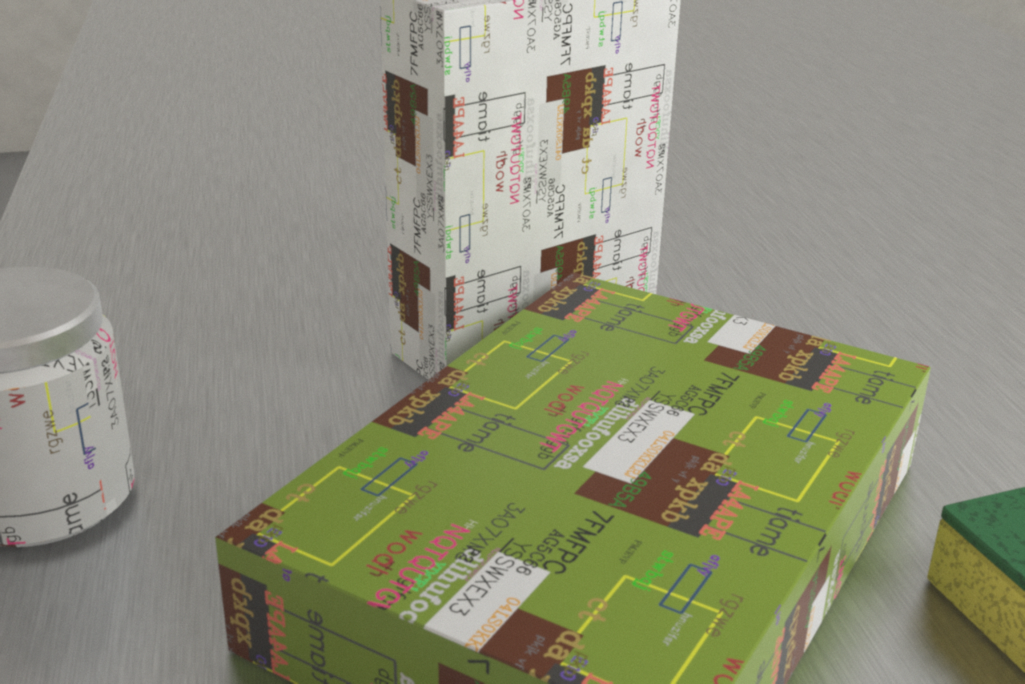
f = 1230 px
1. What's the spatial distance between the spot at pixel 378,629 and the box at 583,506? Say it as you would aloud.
Four inches.
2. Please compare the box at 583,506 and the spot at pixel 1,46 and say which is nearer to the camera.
The box at 583,506.
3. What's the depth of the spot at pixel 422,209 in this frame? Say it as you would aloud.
Twenty-six inches.
